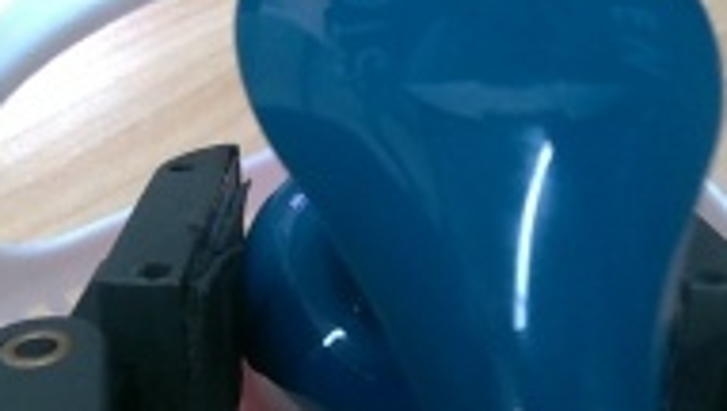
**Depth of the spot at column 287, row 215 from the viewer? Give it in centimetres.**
~8.2 cm

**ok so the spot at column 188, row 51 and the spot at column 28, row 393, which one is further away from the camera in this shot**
the spot at column 188, row 51

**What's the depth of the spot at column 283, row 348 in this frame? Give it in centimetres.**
~8.0 cm

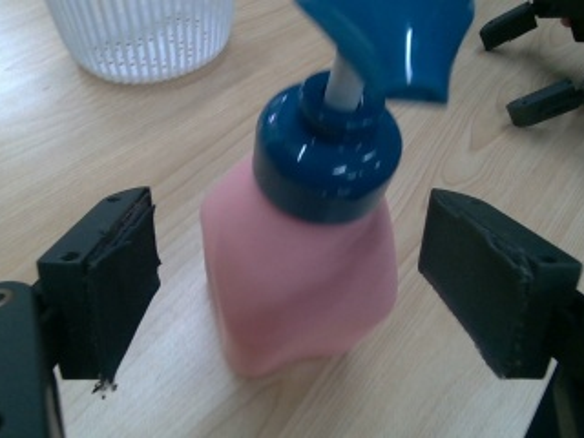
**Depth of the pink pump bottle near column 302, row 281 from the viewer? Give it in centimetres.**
~13.2 cm

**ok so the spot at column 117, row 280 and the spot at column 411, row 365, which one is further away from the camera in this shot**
the spot at column 411, row 365

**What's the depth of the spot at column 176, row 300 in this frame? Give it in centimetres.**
~20.2 cm

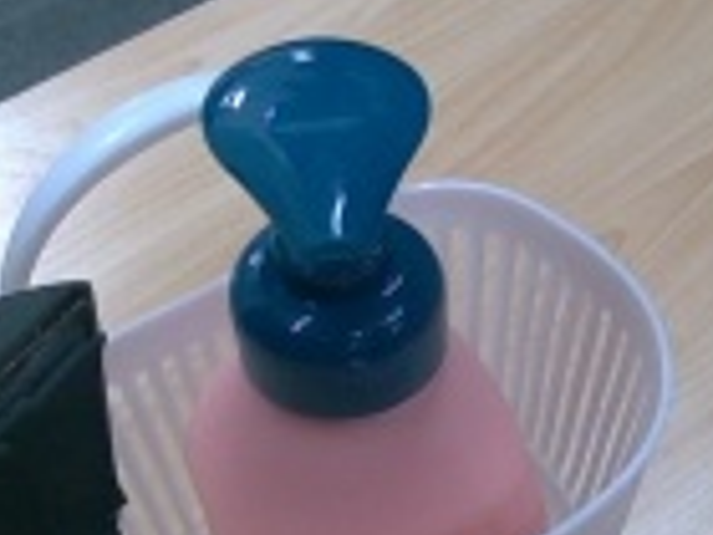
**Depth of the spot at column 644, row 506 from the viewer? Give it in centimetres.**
~30.3 cm

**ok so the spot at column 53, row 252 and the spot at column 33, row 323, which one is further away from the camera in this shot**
the spot at column 53, row 252

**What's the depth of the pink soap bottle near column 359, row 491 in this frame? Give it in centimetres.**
~19.5 cm

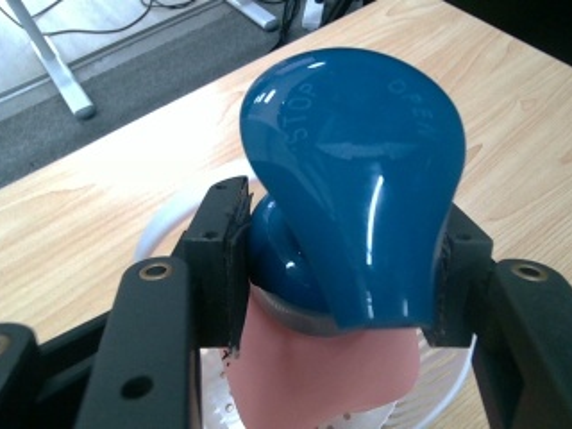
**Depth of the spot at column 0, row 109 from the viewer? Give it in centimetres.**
~134.2 cm

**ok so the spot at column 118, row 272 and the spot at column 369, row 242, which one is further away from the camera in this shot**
the spot at column 118, row 272

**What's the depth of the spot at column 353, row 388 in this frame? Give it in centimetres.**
~9.4 cm

